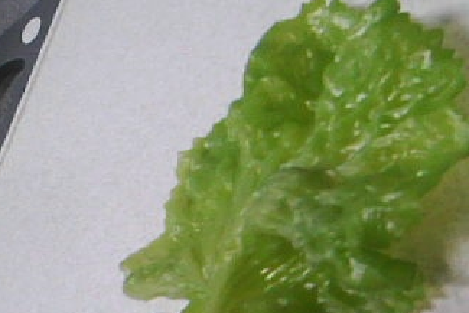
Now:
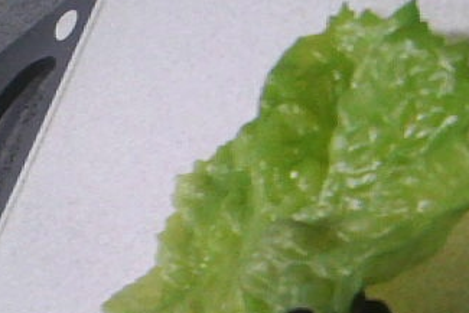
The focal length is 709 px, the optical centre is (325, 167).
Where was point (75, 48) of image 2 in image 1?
[40, 49]
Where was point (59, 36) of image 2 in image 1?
[26, 40]
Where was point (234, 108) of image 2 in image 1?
[177, 80]
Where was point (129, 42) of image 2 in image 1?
[87, 38]
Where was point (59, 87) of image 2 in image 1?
[28, 82]
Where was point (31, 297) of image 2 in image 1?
[13, 255]
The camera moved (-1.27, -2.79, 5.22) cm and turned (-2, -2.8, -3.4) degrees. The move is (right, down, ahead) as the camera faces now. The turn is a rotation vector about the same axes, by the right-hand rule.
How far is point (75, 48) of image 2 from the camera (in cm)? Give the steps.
In image 1: (40, 49)
Lens distortion: small
Without the rotation = (40, 49) rotated by (2, 2.8, 3.4) degrees = (86, 10)
Parallax in y = 10 - 48 = -38 px
Pixels from centre = 10 - 167 = -157 px
Depth = (focal length × move down - pixels from centre × move ahead) / parallax = (709 × (-2.79) - (-157) × 5.22) / (-38) = (-1978.11 - (-819.54)) / (-38) = -1158.57 / (-38) = 30.5 cm
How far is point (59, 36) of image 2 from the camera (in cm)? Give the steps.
In image 1: (26, 40)
Lens distortion: small
Without the rotation = (26, 40) rotated by (2, 2.8, 3.4) degrees = (73, 1)
Parallax in y = 1 - 36 = -35 px
Pixels from centre = 1 - 167 = -166 px
Depth = (focal length × move down - pixels from centre × move ahead) / parallax = (709 × (-2.79) - (-166) × 5.22) / (-35) = (-1978.11 - (-866.52)) / (-35) = -1111.59 / (-35) = 31.8 cm
